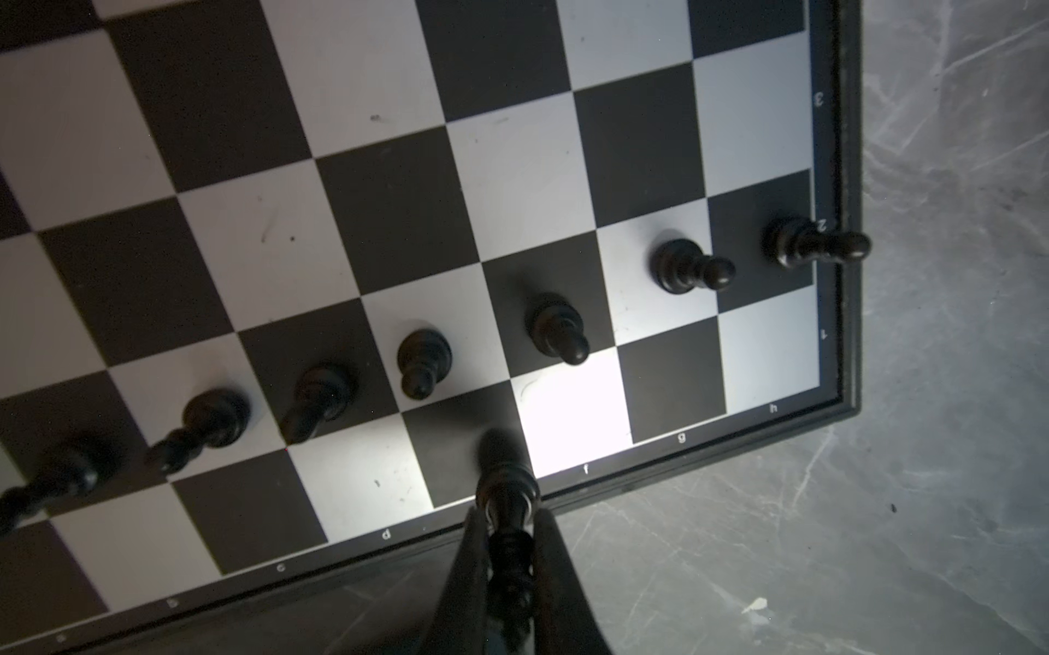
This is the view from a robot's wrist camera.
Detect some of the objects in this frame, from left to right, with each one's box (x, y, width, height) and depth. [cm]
black and white chessboard: [0, 0, 851, 652]; 10.2 cm
black chess pawn: [146, 389, 105, 85]; 10.0 cm
black chess pawn: [280, 364, 76, 80]; 10.1 cm
black chess pawn: [397, 329, 55, 72]; 10.2 cm
black chess pawn: [526, 295, 64, 71]; 10.2 cm
black chess pawn: [650, 239, 85, 55]; 10.6 cm
black chess pawn: [764, 217, 107, 52]; 11.2 cm

